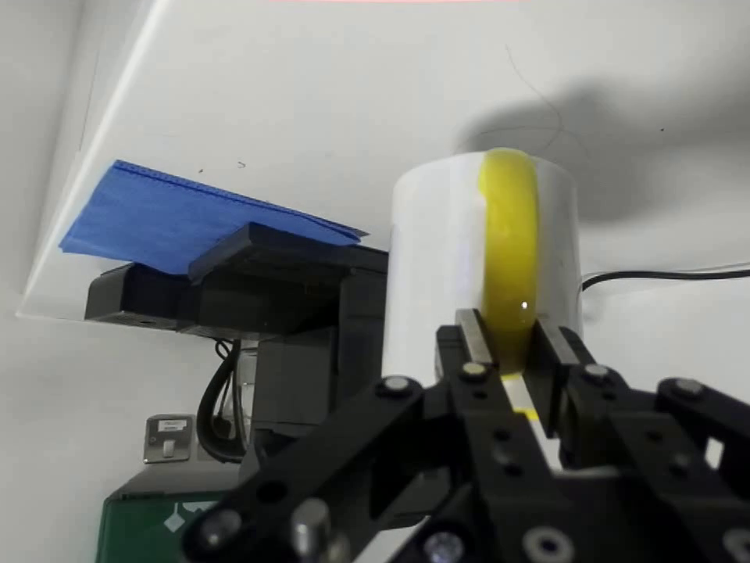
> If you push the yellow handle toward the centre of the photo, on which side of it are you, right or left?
right
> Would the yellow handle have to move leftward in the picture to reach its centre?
yes
